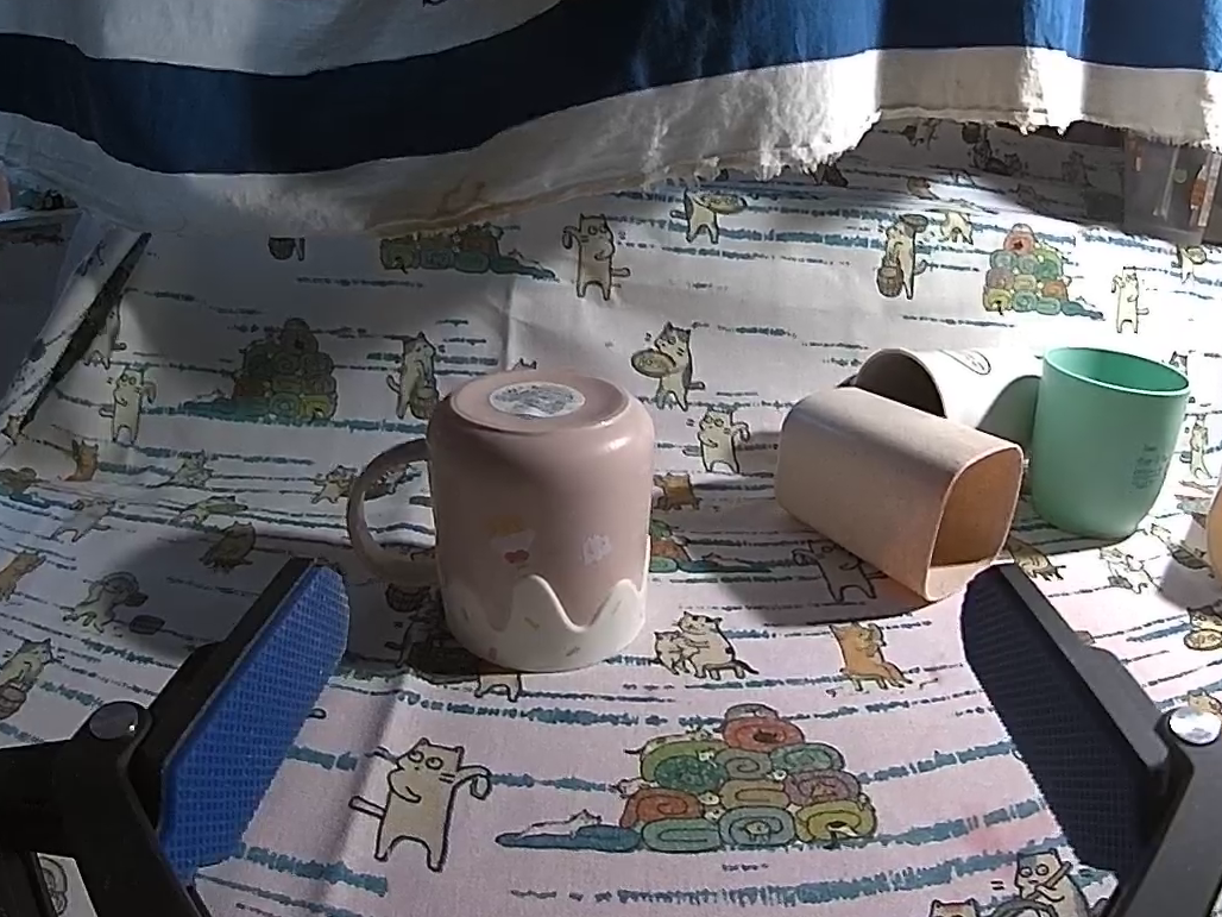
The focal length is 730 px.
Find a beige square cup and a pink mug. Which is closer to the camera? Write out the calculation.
Beige square cup: pixel (906, 490), depth ≈ 28.5 cm
Pink mug: pixel (536, 458), depth ≈ 22.4 cm
Depths: 22.4 < 28.5
Answer: pink mug
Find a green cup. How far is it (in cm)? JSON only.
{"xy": [1112, 409], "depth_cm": 31.1}
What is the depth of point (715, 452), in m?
0.430
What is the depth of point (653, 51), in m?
0.317
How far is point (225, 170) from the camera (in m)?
0.342
